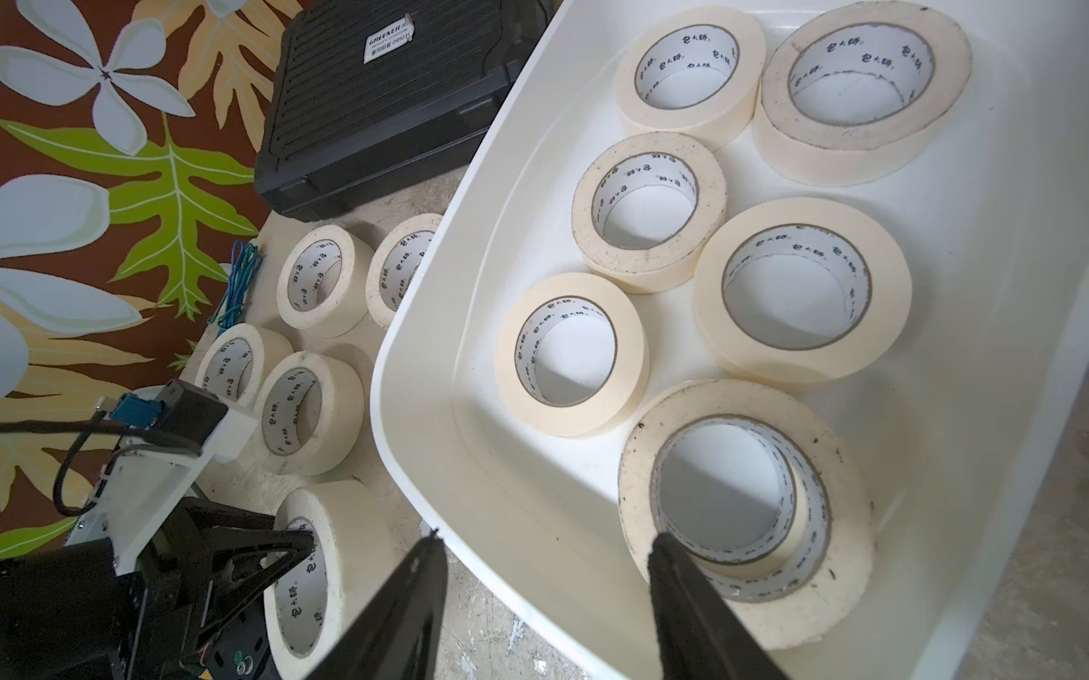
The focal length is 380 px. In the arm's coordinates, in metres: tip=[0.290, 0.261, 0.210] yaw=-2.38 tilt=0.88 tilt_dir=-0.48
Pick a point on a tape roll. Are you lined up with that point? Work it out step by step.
Tape roll: pixel (864, 81)
Going straight down, the gripper lands at: (627, 522)
Gap right in the picture ~ 0.188 m
Gap up in the picture ~ 0.290 m
Picture right, in the arm's axes = (cos(yaw), sin(yaw)) = (cos(-2.38), sin(-2.38)) = (-0.724, -0.690)
Picture up, in the arm's axes = (-sin(yaw), cos(yaw)) = (0.690, -0.724)
Move = gap right * picture right + gap up * picture up = 0.188 * (-0.724, -0.690) + 0.290 * (0.690, -0.724) = (0.064, -0.340) m
Target = tip + move = (0.290, 0.261) + (0.064, -0.340) = (0.354, -0.079) m
Distance to move = sqrt(0.064**2 + (-0.340)**2) = 0.346 m
Lined up (within 0.02 m)? 0.346 >= 0.02, so no
